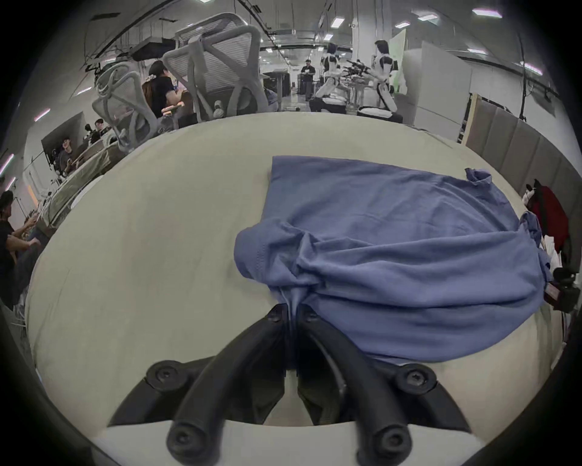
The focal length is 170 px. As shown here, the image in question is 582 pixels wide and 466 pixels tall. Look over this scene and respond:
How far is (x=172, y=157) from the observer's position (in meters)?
0.361

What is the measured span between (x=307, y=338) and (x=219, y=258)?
10.8cm

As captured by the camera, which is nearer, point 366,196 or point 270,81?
point 366,196

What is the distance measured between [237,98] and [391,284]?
3.256 feet

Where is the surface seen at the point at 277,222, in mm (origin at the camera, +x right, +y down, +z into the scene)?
(-13, -10, 155)

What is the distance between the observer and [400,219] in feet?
0.554

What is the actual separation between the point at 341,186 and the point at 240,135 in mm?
369

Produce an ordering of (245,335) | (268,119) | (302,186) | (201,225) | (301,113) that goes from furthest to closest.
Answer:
(301,113)
(268,119)
(302,186)
(201,225)
(245,335)

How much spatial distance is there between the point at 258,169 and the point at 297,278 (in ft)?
0.673

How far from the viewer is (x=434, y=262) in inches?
4.94

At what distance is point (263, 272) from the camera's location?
126mm

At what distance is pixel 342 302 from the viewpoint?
0.118 m

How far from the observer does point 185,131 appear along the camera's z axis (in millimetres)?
605

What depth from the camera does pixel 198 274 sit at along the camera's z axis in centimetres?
13.9

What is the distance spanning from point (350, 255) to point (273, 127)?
485 millimetres

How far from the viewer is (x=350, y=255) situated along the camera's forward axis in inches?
5.29

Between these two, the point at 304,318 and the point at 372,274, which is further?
the point at 372,274

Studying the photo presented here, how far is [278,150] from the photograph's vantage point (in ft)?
1.048

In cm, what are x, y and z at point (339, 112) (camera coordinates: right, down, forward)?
(88.6, -226.7, 262.8)

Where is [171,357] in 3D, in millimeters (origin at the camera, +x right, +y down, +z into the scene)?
(-91, 94, 86)

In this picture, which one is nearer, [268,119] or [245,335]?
[245,335]

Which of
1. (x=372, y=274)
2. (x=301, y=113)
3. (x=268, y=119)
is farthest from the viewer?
(x=301, y=113)

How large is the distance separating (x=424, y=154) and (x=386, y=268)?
444mm
